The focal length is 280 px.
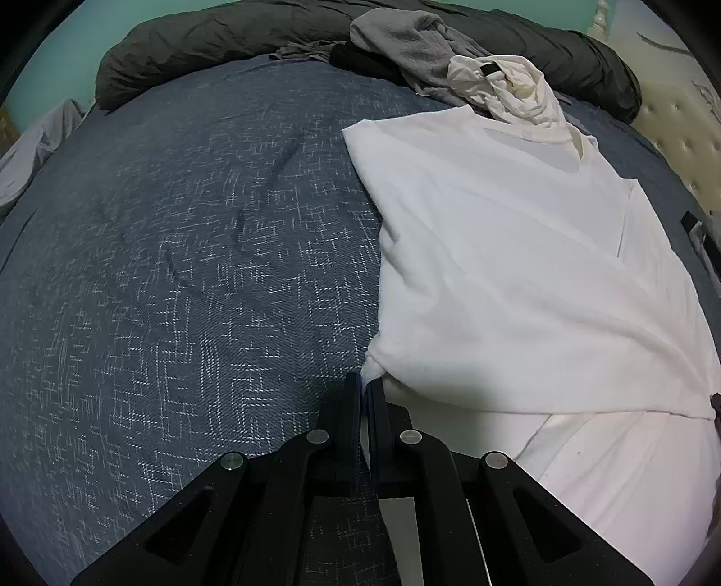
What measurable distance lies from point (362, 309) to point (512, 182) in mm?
183

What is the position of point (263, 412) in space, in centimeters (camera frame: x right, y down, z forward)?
(-4.5, 4.7, 11.6)

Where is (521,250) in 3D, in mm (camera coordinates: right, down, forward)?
(103, -38, 158)

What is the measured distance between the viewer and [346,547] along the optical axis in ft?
0.287

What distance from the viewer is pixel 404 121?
223 mm

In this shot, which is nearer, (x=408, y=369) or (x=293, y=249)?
(x=408, y=369)

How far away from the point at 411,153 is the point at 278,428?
8.23 inches

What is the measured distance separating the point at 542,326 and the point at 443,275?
0.064 m

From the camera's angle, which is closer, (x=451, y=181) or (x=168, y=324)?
(x=168, y=324)

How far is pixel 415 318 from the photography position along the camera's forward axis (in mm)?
126

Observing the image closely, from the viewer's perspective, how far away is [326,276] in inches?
5.84

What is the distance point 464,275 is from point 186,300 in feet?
0.509

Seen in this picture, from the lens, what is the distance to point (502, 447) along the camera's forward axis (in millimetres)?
106

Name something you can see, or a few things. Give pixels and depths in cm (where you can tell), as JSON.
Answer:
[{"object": "rolled duvet", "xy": [224, 40]}, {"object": "crumpled garment", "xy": [509, 89], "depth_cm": 25.0}, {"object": "bed", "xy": [181, 270], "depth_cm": 14.6}, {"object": "blue bedspread", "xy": [181, 294], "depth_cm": 13.8}, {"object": "white shirt", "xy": [517, 270], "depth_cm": 14.9}]

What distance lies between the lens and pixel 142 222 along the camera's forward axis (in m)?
0.168

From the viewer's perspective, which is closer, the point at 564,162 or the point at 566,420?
the point at 566,420

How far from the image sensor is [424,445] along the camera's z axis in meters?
0.071

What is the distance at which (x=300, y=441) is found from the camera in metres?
0.072
